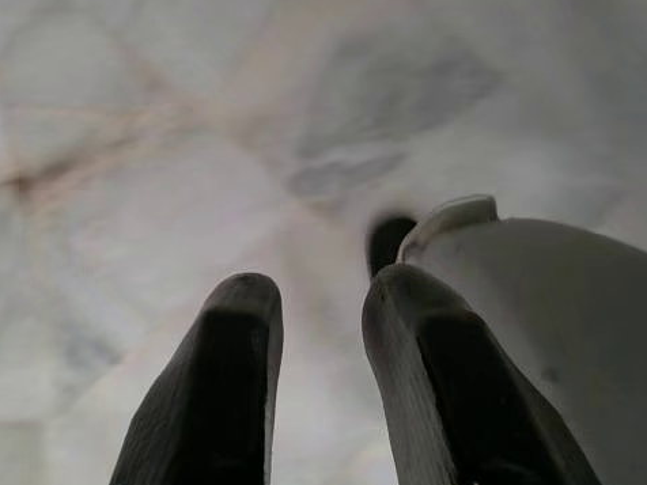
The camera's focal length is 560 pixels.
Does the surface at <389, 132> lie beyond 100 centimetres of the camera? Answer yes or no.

no

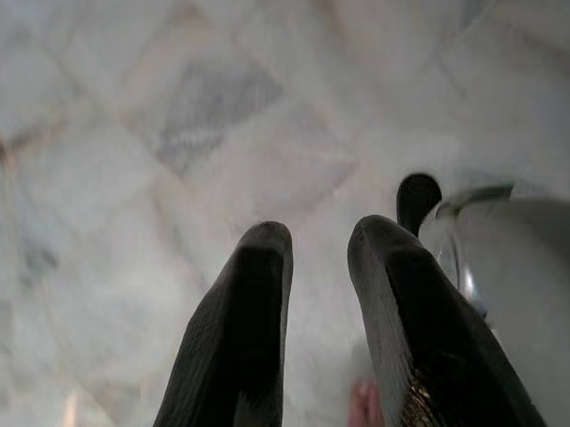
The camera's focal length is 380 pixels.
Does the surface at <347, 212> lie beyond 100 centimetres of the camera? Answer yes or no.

no

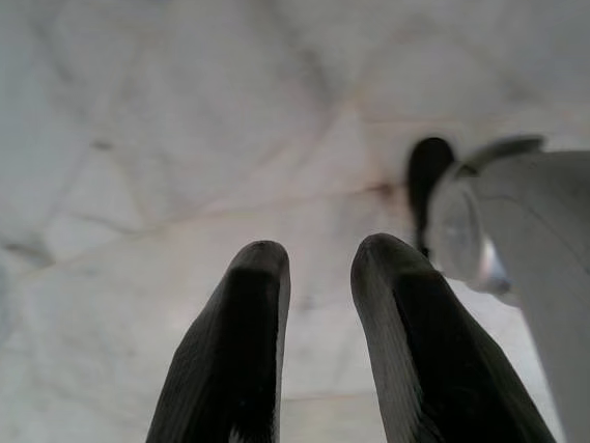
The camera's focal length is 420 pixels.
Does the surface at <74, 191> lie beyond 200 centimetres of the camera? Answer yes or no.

no

